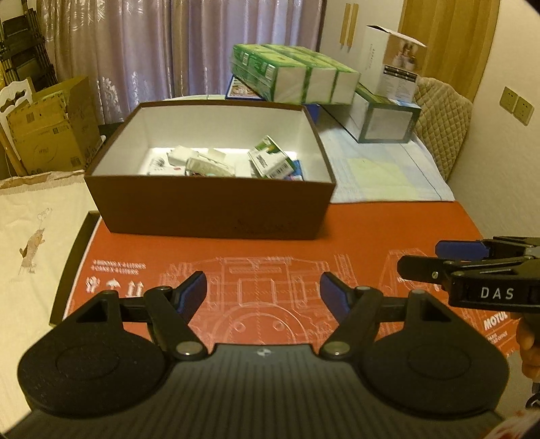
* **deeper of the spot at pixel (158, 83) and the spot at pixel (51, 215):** spot at pixel (158, 83)
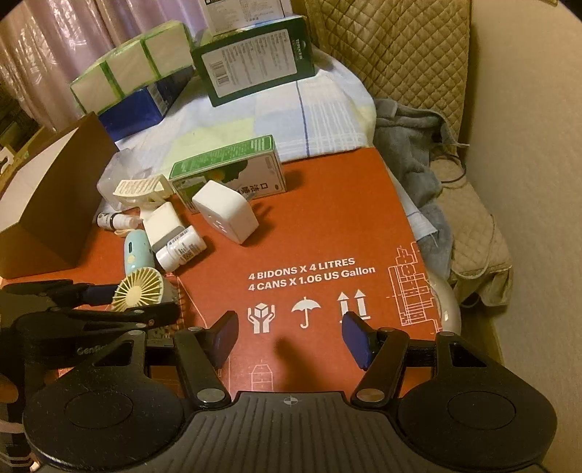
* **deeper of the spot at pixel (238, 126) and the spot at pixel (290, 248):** spot at pixel (238, 126)
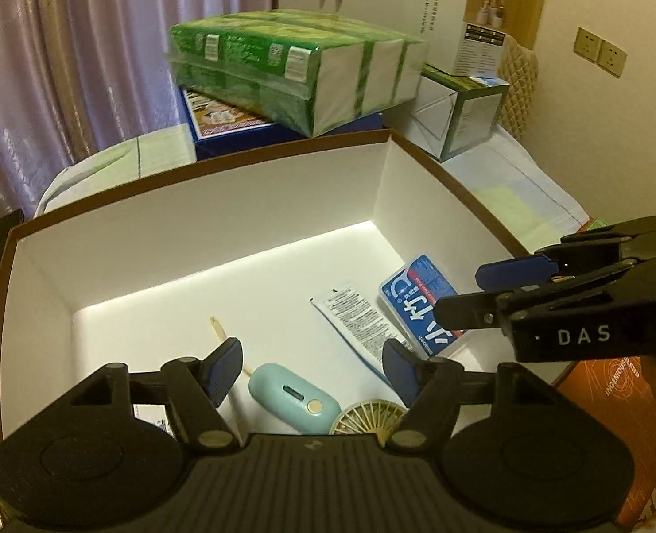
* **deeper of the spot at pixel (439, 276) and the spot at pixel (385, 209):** spot at pixel (385, 209)
